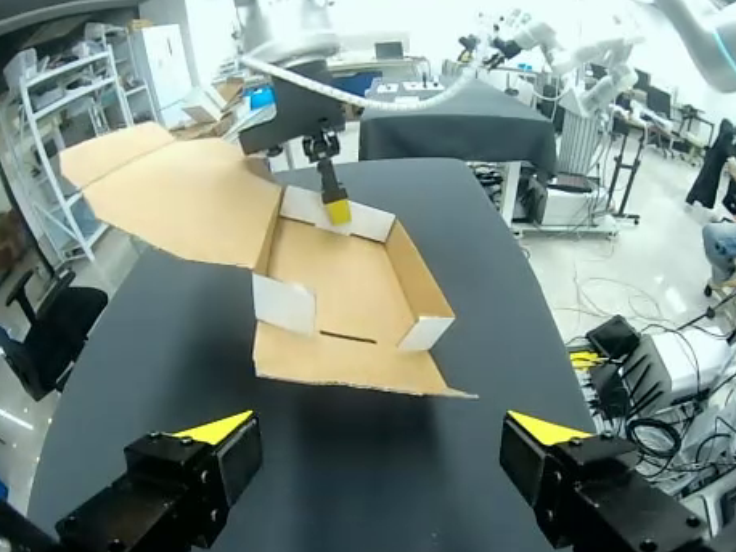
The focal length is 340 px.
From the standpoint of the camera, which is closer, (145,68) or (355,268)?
(355,268)

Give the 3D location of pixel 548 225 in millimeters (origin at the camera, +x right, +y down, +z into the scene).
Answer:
(954, -285, 1606)

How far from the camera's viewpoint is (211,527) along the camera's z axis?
6.4 centimetres

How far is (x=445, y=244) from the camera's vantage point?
0.50 meters

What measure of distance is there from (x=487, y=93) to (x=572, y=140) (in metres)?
0.61

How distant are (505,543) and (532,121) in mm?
1285

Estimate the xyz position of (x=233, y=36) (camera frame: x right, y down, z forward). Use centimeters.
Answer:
(-181.6, -327.4, 344.9)

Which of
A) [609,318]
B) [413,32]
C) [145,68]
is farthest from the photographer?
[413,32]

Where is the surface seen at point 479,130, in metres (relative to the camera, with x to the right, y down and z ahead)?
(0.400, -0.538, 1.109)

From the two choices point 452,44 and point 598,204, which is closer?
point 598,204

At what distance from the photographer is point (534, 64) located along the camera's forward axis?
2910mm

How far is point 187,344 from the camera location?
400mm

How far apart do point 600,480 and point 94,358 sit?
0.60m

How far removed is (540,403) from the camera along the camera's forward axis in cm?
28.8

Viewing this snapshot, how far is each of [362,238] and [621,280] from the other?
1.66 metres

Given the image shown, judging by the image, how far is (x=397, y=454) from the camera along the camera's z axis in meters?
0.27

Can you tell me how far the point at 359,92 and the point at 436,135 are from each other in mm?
2931

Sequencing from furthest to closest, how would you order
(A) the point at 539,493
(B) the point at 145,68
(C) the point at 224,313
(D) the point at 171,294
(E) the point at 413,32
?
(E) the point at 413,32, (B) the point at 145,68, (D) the point at 171,294, (C) the point at 224,313, (A) the point at 539,493

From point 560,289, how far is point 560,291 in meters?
0.01

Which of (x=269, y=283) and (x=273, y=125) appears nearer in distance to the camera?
(x=269, y=283)

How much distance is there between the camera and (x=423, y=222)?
0.55m

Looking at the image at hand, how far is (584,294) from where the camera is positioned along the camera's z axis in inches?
54.26

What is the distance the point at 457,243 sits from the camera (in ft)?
1.63
